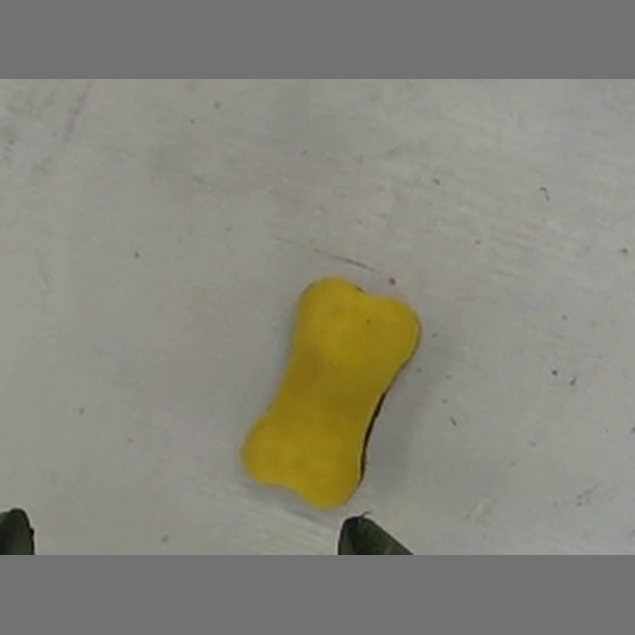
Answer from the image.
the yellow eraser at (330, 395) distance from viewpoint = 291 mm
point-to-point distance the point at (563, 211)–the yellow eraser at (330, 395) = 95 mm
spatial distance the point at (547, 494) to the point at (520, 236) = 85 mm
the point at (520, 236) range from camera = 302 mm
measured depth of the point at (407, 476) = 305 mm
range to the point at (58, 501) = 322 mm
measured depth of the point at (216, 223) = 316 mm
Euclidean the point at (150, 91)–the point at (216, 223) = 52 mm
